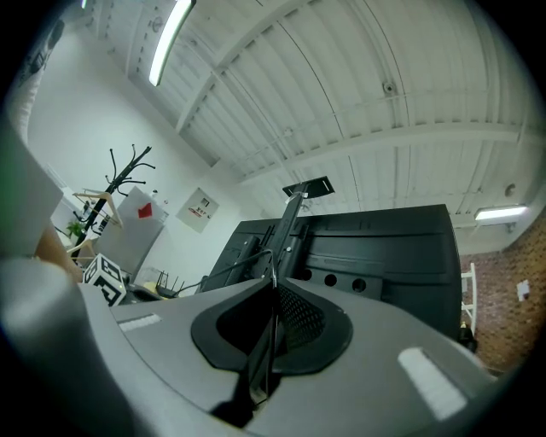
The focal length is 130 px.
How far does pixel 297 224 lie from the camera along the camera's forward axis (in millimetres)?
606

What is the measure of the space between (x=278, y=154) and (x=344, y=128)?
95.0cm

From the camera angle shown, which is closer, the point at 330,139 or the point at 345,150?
the point at 345,150

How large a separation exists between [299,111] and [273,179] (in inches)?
48.97

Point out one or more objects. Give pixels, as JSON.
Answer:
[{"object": "cable", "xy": [250, 259]}]

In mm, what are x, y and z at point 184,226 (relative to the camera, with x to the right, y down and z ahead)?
(-1334, 156, 1697)

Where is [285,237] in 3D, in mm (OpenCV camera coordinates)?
(40, 75, 444)

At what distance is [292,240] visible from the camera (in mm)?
359

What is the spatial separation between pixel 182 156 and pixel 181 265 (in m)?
1.77

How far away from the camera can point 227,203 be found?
7.457 ft

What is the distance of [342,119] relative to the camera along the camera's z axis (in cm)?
106.8

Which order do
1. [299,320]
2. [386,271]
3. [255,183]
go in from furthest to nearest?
1. [255,183]
2. [386,271]
3. [299,320]

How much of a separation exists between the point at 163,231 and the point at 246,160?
5.639ft

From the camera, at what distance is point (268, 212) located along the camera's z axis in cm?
336.0

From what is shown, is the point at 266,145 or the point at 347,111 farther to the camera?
the point at 266,145

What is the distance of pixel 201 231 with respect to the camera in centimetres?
189.3

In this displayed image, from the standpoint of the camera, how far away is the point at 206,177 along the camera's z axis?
1984mm

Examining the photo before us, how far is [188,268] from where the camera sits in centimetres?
168.8
